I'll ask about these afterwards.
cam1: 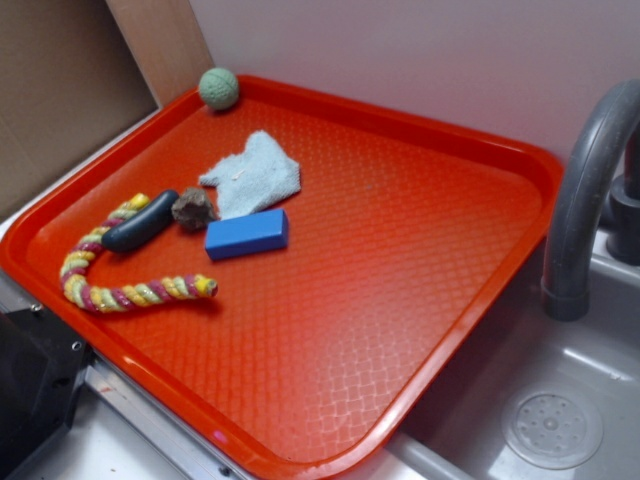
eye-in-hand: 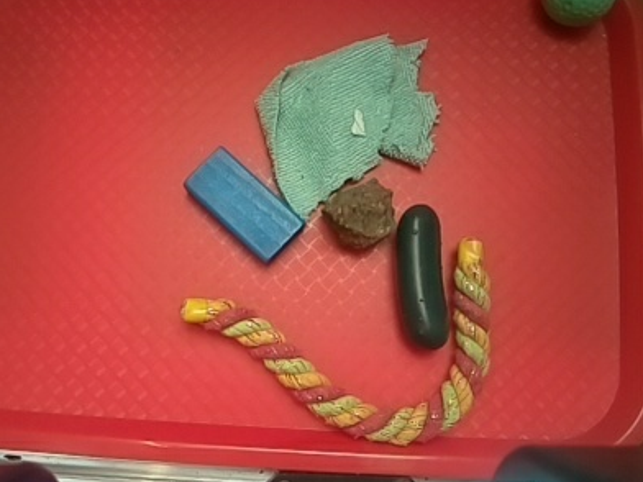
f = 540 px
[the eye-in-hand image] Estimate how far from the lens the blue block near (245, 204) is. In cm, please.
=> 28.6 centimetres
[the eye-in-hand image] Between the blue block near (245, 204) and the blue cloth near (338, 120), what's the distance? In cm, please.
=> 6.8 centimetres
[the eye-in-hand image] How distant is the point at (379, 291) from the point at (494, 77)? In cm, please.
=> 14.0 centimetres
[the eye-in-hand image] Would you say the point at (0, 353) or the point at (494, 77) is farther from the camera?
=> the point at (494, 77)
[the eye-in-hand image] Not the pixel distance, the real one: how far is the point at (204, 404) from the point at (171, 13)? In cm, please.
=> 22.3 centimetres
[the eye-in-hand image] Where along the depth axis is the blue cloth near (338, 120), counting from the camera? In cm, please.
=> 30.1 centimetres
